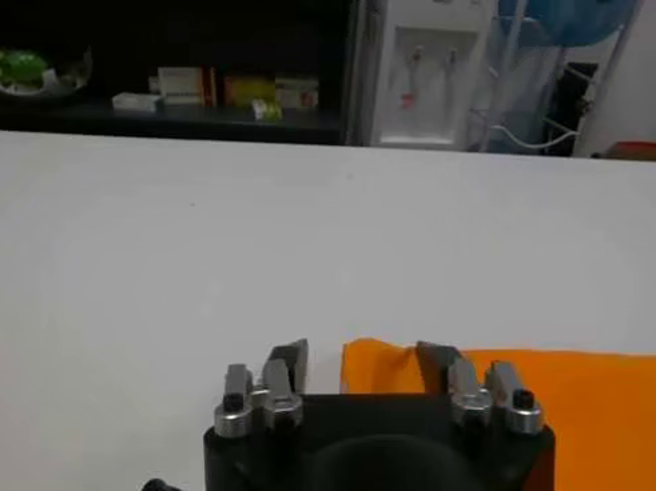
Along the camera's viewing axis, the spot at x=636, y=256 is 0.32 m out.
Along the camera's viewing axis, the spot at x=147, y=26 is 1.42 m out.
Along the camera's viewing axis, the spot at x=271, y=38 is 1.47 m out.
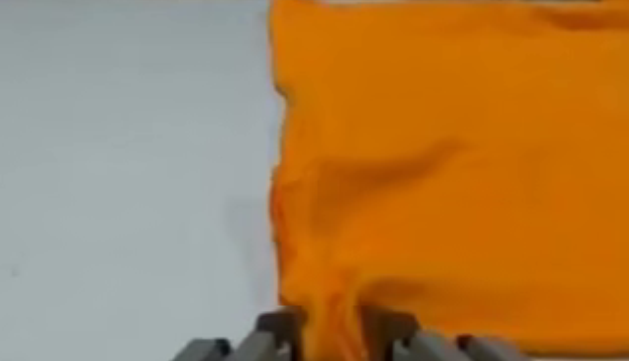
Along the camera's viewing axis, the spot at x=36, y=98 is 0.41 m out.
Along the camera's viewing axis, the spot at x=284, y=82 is 0.42 m out.
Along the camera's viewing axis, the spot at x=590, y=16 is 0.56 m out.
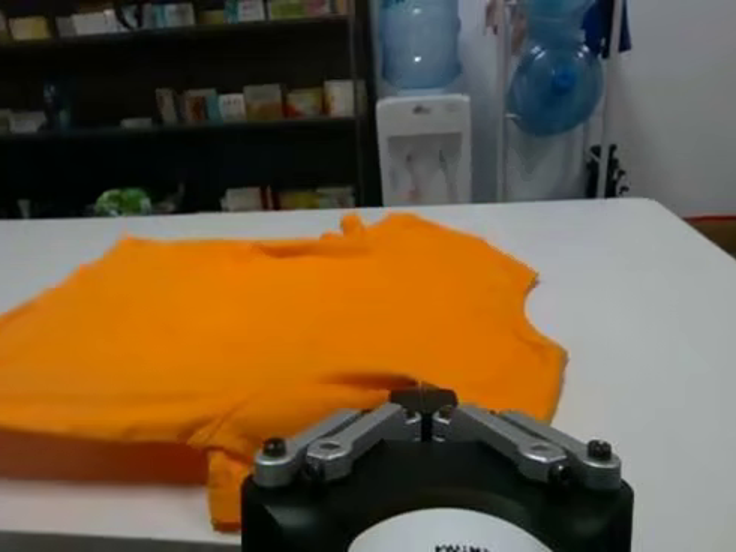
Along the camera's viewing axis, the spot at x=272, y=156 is 2.02 m out.
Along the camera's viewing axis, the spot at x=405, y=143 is 1.57 m out.
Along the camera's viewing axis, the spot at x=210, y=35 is 1.85 m out.
